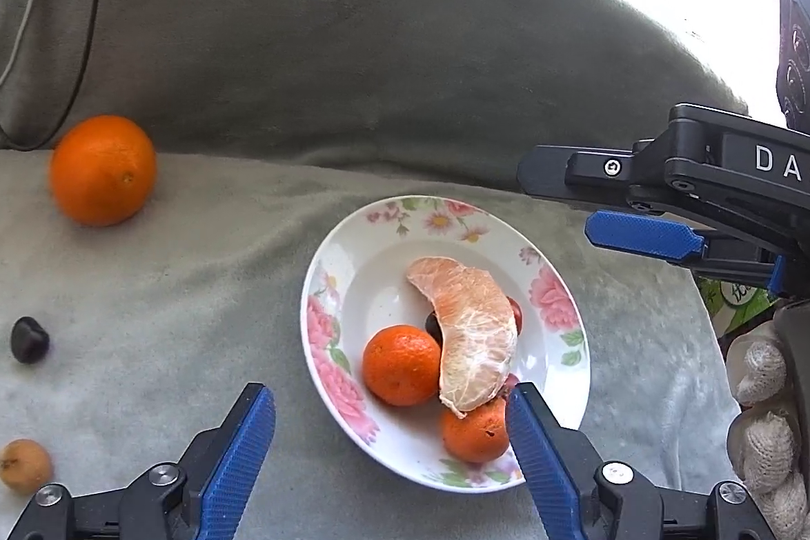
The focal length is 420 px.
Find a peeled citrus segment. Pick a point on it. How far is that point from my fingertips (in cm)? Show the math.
Where the fingertips would meet: pixel (390, 386), depth ≈ 13.1 cm
Peeled citrus segment: pixel (473, 310), depth ≈ 21.0 cm
Ahead = object depth - fingertip depth = 21.0 - 13.1 = 7.9 cm
Right of the fingertips ≈ 4.2 cm
Down from the fingertips ≈ -1.7 cm
Straight-line distance = sqrt(ahead^2 + right^2 + down^2) = sqrt(7.9^2 + 4.2^2 + (-1.7)^2) = 9.1 cm
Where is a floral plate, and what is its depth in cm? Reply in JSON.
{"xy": [358, 292], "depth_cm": 23.7}
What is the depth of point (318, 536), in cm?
17.2
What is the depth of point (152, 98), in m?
0.236
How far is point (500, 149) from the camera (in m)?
0.334
